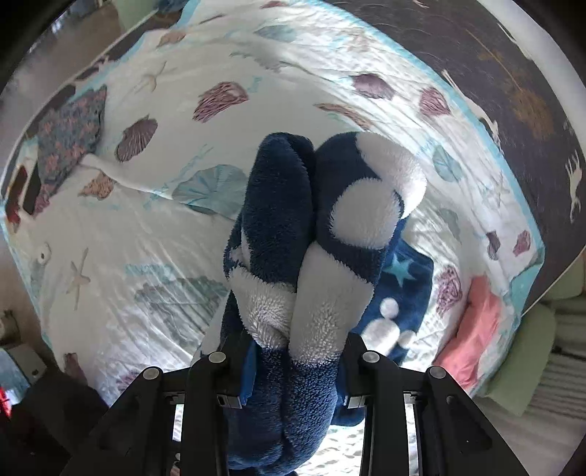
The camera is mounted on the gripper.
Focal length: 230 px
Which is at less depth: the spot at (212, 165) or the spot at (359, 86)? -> The spot at (212, 165) is the nearer one.
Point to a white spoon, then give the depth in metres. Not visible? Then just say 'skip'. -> skip
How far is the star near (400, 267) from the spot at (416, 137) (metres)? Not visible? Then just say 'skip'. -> 0.344 meters
